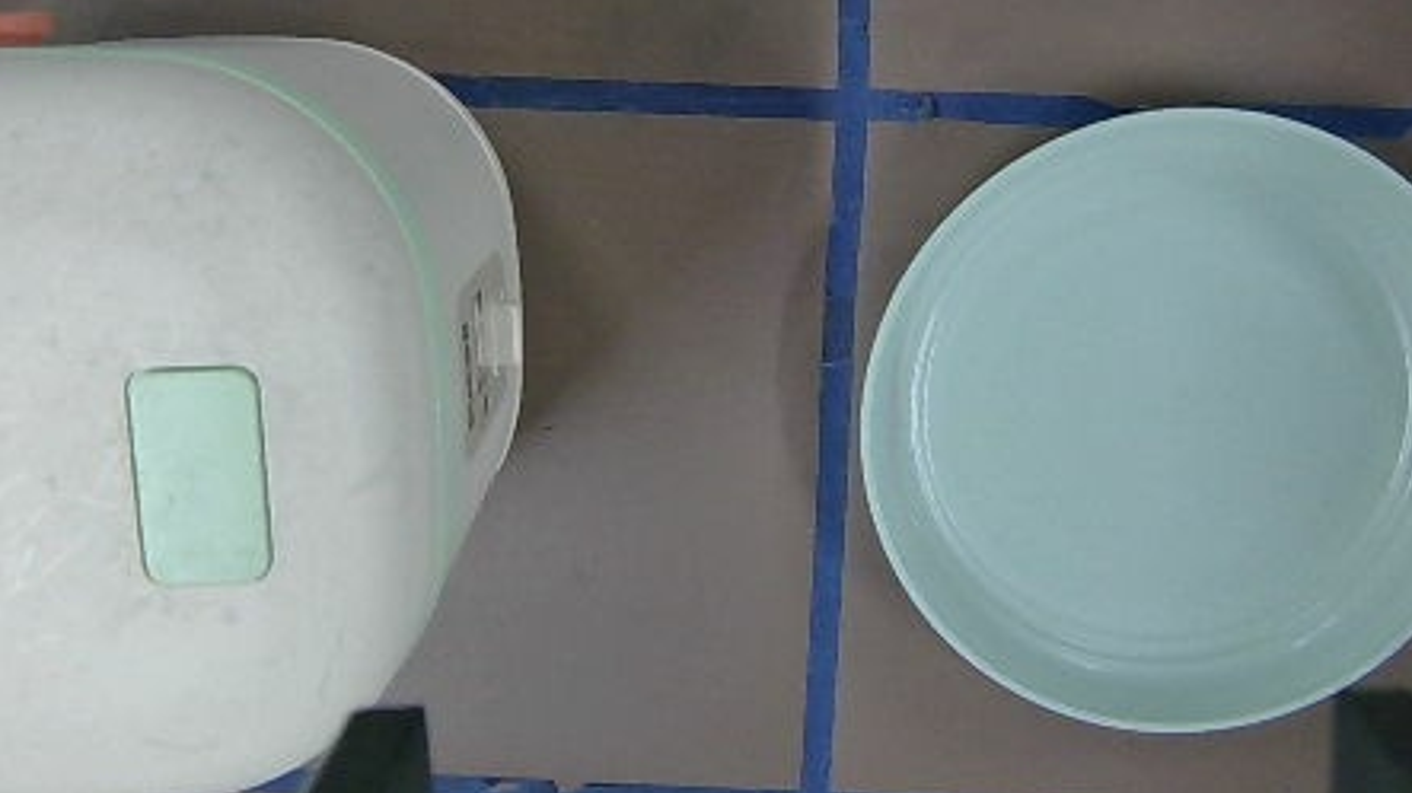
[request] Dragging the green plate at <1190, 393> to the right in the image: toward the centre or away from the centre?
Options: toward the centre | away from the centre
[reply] away from the centre
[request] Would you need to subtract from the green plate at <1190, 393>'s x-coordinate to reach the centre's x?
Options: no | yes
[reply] yes
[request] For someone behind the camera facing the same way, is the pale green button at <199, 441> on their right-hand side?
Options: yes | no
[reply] no
